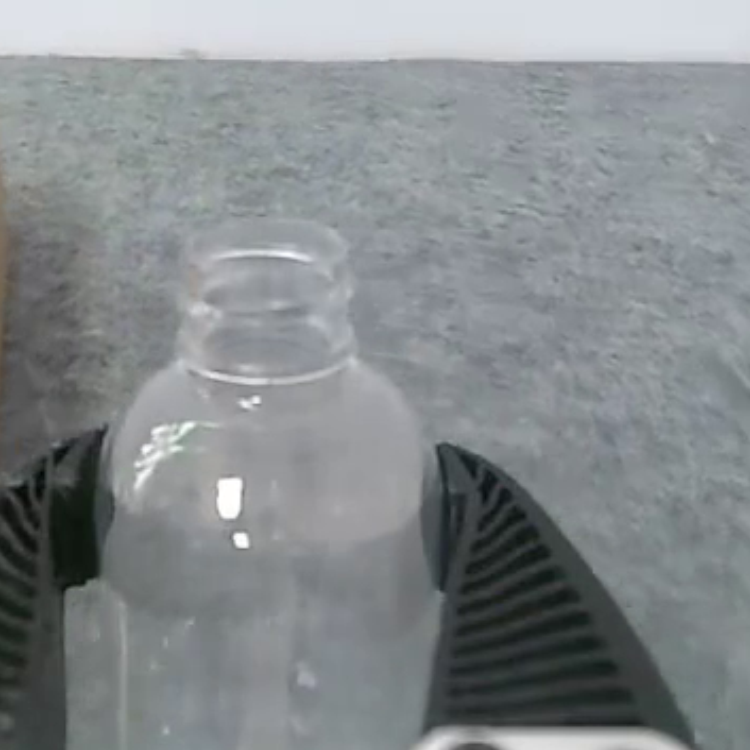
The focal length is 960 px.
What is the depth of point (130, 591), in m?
0.116
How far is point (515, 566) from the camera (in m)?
0.101
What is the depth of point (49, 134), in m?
0.426
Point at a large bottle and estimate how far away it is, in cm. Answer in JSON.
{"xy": [268, 517], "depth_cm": 11.0}
